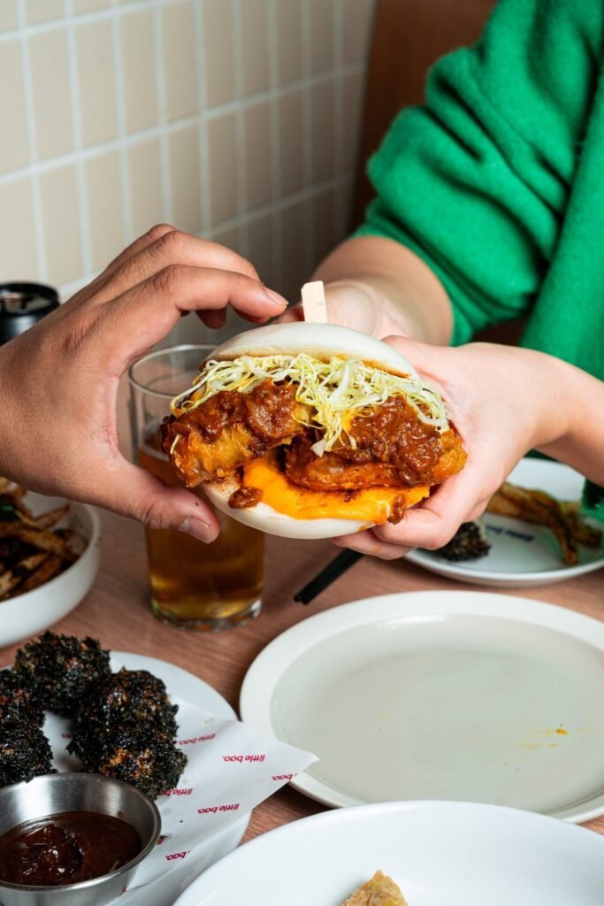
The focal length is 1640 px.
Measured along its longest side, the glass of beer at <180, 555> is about 14 cm.
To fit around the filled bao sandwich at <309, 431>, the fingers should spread 13 cm.
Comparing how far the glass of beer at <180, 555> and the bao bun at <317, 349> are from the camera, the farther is the glass of beer.
